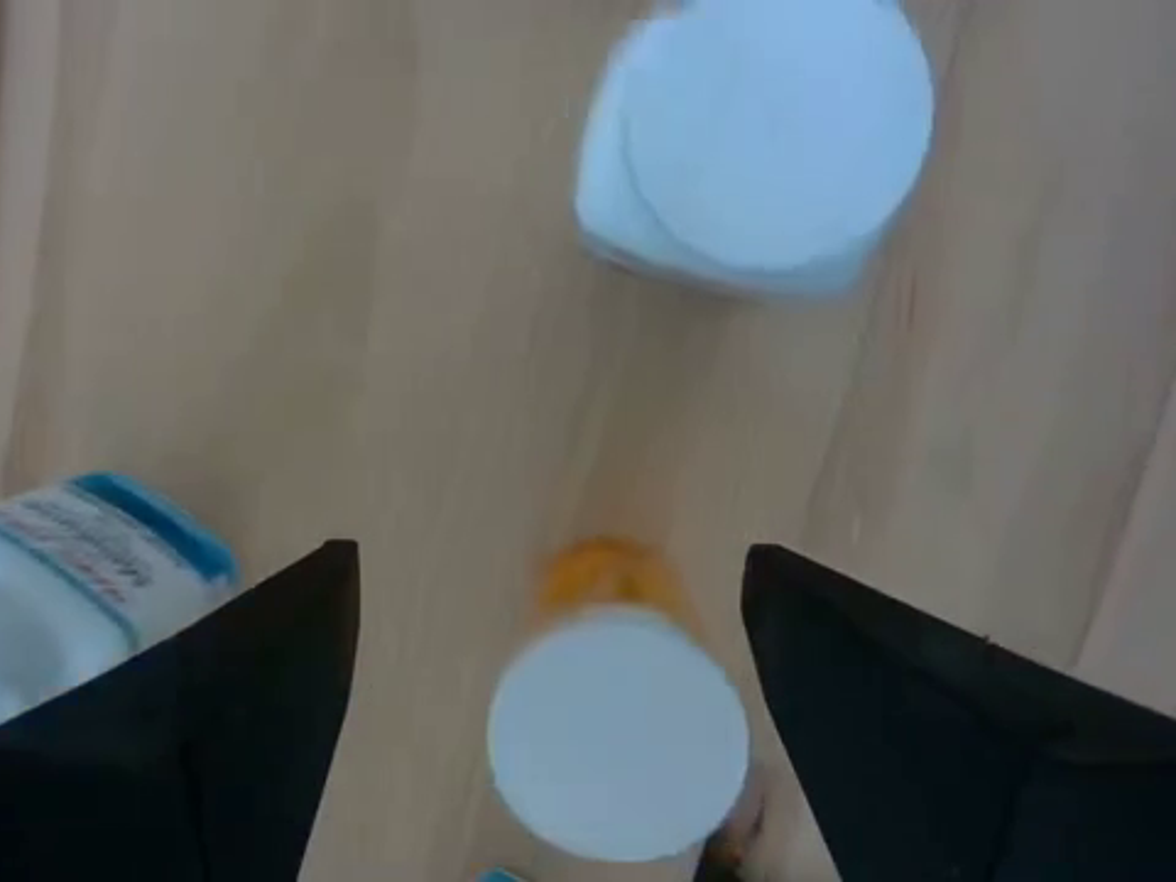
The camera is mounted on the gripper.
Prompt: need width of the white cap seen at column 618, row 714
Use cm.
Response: 4.3 cm.

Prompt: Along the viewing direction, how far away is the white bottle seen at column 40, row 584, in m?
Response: 0.152 m.

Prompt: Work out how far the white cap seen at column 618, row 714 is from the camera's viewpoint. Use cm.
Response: 13.2 cm.

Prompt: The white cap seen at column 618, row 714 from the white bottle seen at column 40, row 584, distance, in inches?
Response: 4.4 in.

